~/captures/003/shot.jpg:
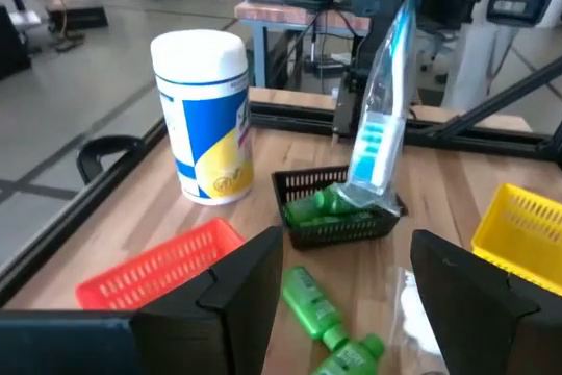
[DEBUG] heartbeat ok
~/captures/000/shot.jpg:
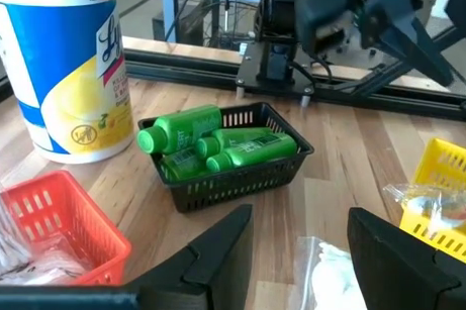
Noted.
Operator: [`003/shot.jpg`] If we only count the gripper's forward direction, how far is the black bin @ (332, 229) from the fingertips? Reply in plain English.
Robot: The along-axis distance from the fingertips to the black bin @ (332, 229) works out to 267 mm.
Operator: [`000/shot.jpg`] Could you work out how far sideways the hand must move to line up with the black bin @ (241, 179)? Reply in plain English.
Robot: The side-to-side move that centers the gripper on the black bin @ (241, 179) is 41 mm left.
